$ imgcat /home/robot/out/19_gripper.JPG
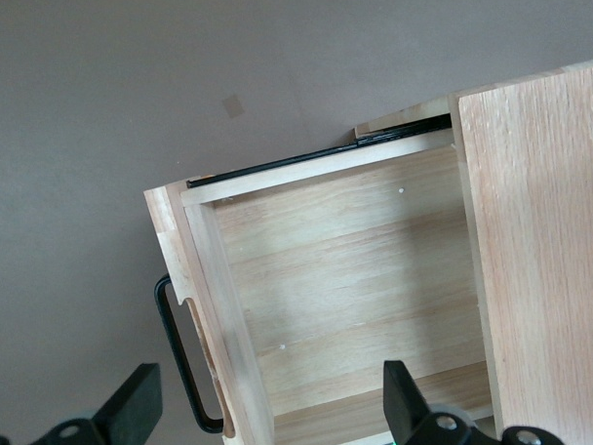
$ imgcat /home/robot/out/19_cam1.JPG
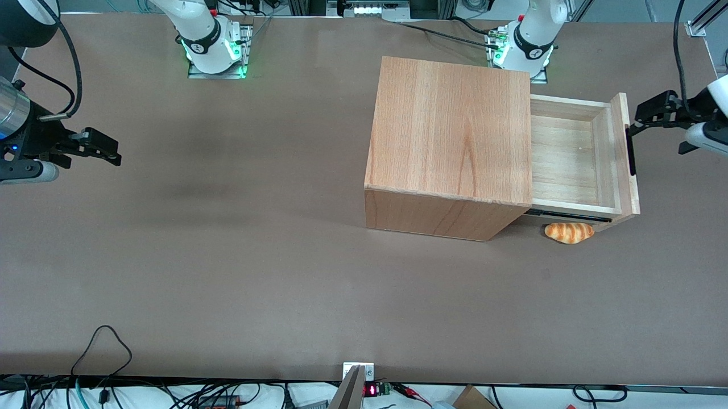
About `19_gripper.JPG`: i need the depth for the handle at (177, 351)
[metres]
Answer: 0.351 m
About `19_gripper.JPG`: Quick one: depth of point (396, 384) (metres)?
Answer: 0.125 m
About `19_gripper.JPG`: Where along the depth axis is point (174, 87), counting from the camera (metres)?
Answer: 0.557 m
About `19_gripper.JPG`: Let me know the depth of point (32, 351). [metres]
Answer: 0.607 m
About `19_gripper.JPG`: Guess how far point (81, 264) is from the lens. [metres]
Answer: 0.590 m
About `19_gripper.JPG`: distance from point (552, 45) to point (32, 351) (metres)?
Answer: 0.958 m
